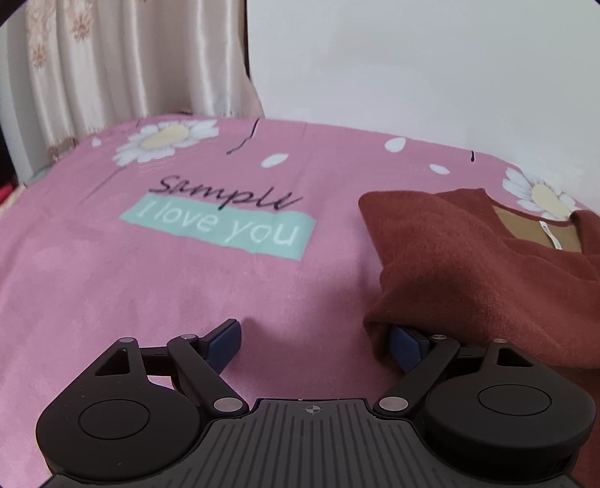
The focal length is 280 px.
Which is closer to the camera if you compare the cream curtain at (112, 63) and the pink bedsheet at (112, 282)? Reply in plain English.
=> For the cream curtain at (112, 63) versus the pink bedsheet at (112, 282), closer to the camera is the pink bedsheet.
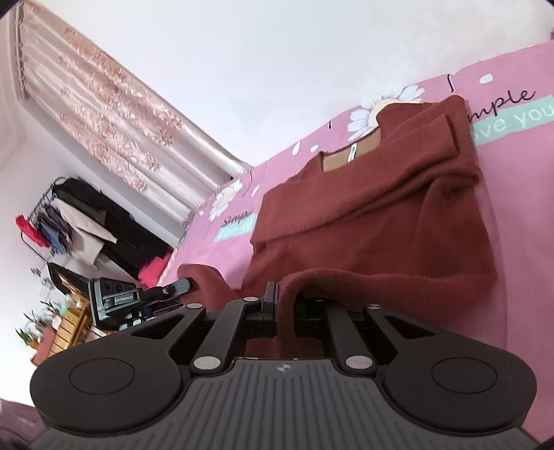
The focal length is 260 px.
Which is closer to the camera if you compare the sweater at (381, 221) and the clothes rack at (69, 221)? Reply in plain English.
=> For the sweater at (381, 221) versus the clothes rack at (69, 221), closer to the camera is the sweater.
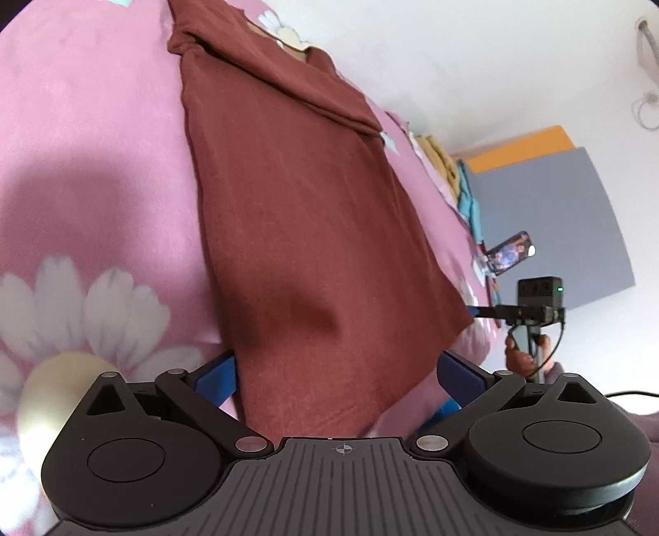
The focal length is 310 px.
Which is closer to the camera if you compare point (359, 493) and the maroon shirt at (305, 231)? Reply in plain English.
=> For point (359, 493) versus the maroon shirt at (305, 231), closer to the camera is point (359, 493).
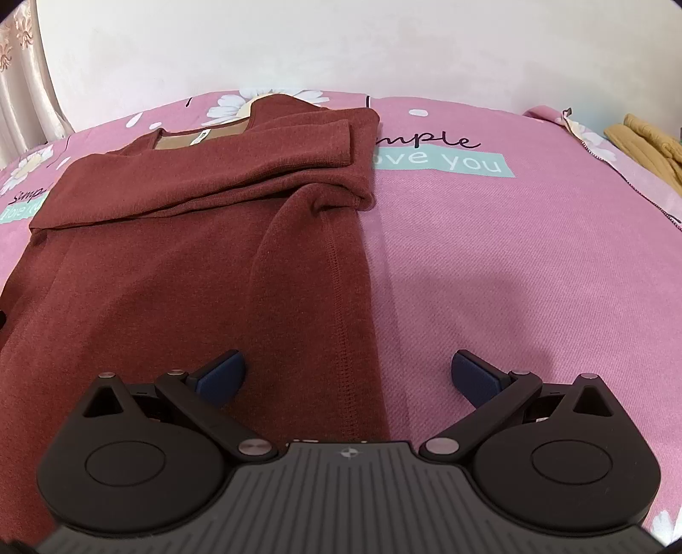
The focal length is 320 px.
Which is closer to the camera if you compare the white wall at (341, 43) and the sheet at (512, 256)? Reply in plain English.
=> For the white wall at (341, 43) versus the sheet at (512, 256), closer to the camera is the sheet.
